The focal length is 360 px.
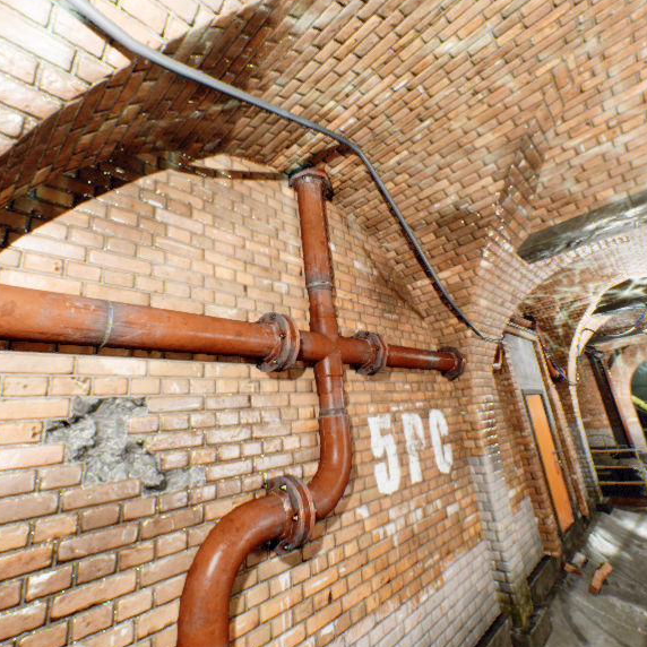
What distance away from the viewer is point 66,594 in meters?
1.46

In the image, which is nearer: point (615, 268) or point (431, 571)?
point (431, 571)

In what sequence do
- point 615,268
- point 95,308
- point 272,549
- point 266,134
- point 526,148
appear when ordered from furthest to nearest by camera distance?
point 615,268 → point 526,148 → point 266,134 → point 272,549 → point 95,308

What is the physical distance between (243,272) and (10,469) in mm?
1544

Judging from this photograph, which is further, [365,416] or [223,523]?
[365,416]

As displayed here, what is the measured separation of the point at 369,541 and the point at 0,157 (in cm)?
297

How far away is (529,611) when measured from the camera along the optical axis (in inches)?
152

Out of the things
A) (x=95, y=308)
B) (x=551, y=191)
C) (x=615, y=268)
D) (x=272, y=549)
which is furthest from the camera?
(x=615, y=268)

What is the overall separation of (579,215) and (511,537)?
11.5ft

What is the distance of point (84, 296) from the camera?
1629mm

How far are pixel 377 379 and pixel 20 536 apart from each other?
8.20ft

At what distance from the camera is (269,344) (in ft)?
7.39

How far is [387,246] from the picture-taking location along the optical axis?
12.8 feet

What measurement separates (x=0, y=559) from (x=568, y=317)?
8.75m

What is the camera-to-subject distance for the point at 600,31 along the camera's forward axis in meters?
2.09

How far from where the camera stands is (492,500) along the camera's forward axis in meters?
3.92

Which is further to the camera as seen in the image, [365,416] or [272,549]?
[365,416]

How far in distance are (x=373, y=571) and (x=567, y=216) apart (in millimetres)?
3711

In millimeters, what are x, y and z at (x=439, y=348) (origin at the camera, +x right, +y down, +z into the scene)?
(1384, 294, 4295)

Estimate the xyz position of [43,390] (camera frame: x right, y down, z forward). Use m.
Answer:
(-1.17, 0.28, 1.56)

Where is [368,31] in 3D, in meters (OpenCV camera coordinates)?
(0.25, -1.60, 1.90)

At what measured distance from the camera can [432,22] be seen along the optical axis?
6.42 feet

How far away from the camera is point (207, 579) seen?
1.67 metres
